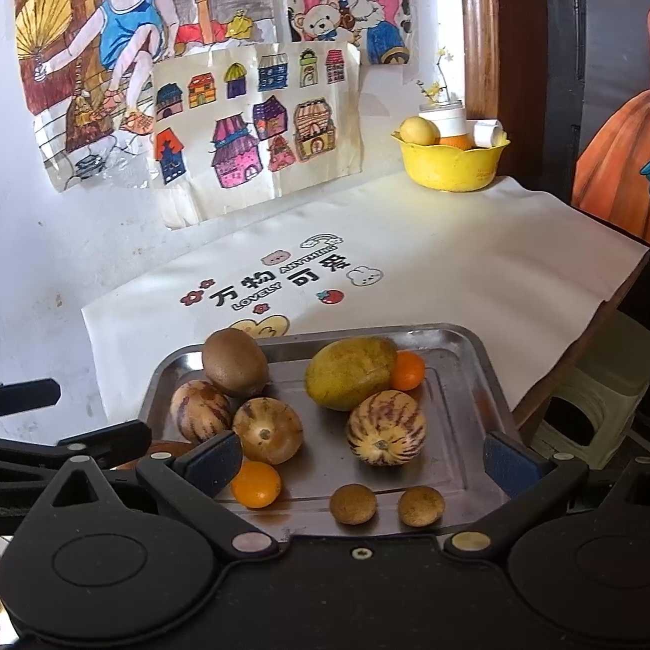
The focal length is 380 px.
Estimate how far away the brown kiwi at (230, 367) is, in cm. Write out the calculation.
Actual span ≈ 4.8 cm
Edge pixels: (214, 384), (256, 342)
Apparent span = √((256 − 214)² + (384 − 342)²) = 59 px
Distance = focal length × actual span ÷ apparent span = 380 × 4.8 ÷ 59 = 30.9 cm
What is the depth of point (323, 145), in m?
0.574
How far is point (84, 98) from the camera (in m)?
0.301
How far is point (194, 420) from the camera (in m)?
0.258
